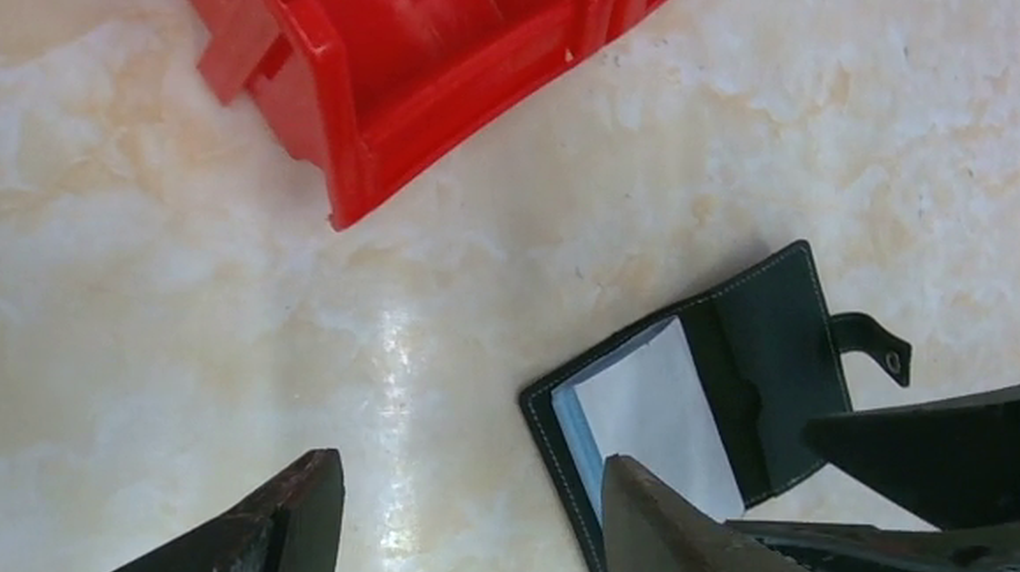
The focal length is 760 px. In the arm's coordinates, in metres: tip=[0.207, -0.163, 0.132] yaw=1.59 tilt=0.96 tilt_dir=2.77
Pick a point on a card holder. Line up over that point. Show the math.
Card holder: pixel (768, 342)
Where the gripper would land: (297, 431)
Gap right in the image ≈ 0.204 m
Gap up in the image ≈ 0.032 m
Image right, in the arm's axes = (cos(yaw), sin(yaw)) = (cos(1.59), sin(1.59)) = (-0.019, 1.000)
Image up, in the arm's axes = (-sin(yaw), cos(yaw)) = (-1.000, -0.019)
Move = gap right × image right + gap up × image up = 0.204 × (-0.019, 1.000) + 0.032 × (-1.000, -0.019) = (-0.036, 0.203) m
Goal = tip + move = (0.207, -0.163) + (-0.036, 0.203) = (0.171, 0.040) m
Distance to move = √((-0.036)² + 0.203²) = 0.206 m
Lined up to begin with (within 0.02 m)? 0.206 ≥ 0.02, so no
